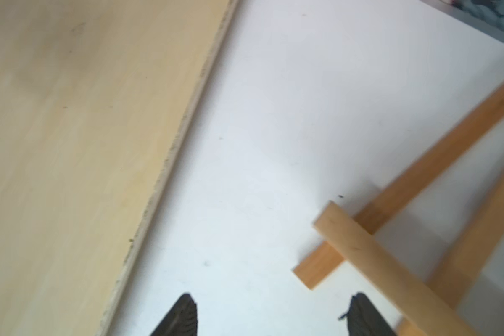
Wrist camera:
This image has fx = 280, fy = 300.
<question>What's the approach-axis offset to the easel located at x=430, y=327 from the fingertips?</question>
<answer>About 0.040 meters, forward only.</answer>
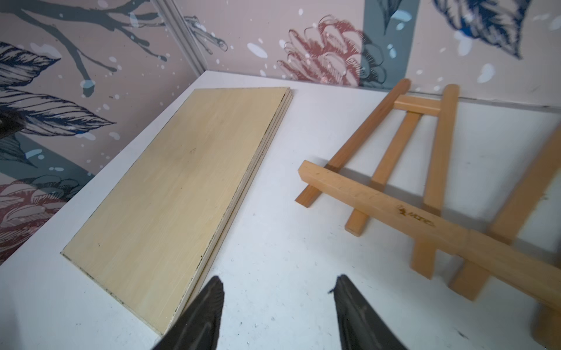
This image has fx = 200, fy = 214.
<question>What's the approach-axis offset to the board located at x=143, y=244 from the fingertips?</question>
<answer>About 0.180 meters, forward only.</answer>
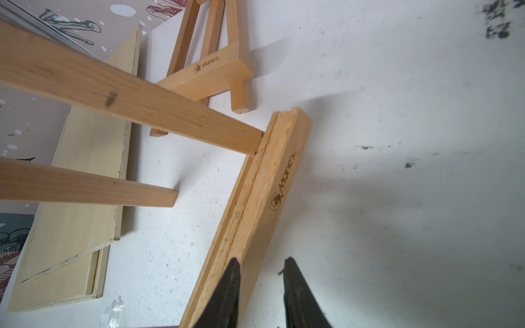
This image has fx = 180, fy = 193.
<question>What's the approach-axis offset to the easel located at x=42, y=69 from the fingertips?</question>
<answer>About 0.014 meters, forward only.</answer>
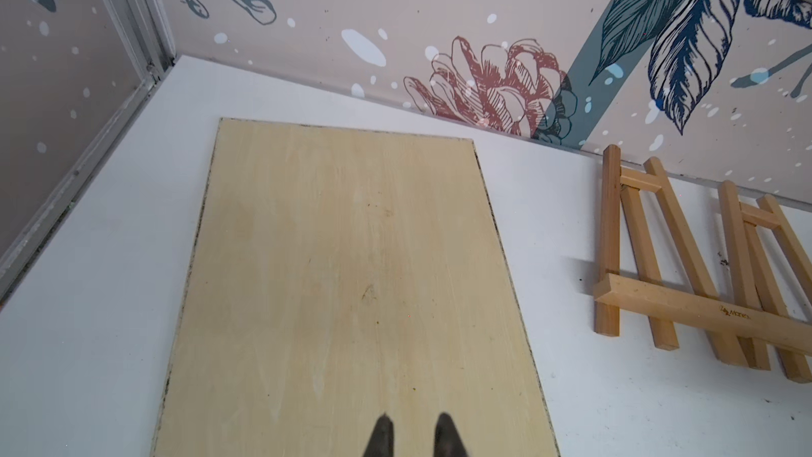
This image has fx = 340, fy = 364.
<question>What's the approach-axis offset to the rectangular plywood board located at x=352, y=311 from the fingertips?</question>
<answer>About 0.180 meters, forward only.</answer>
